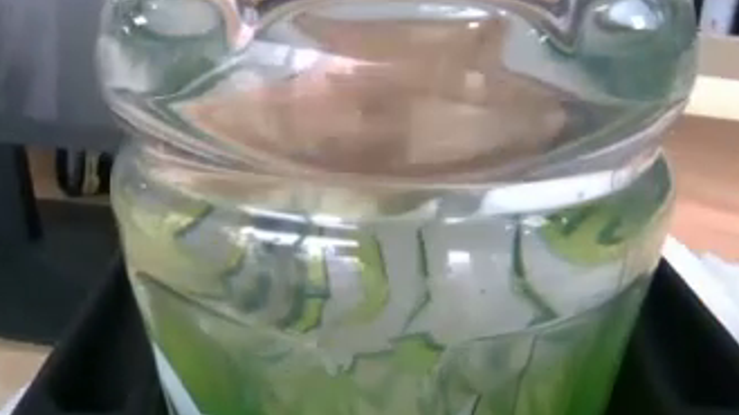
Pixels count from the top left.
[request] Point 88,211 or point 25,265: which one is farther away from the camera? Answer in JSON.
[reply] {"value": "point 88,211"}
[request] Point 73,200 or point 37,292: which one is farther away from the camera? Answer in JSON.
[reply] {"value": "point 73,200"}
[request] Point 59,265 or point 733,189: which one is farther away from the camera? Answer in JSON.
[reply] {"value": "point 59,265"}
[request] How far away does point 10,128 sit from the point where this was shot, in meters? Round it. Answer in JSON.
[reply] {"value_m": 0.47}
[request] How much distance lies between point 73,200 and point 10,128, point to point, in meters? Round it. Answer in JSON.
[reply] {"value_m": 0.16}
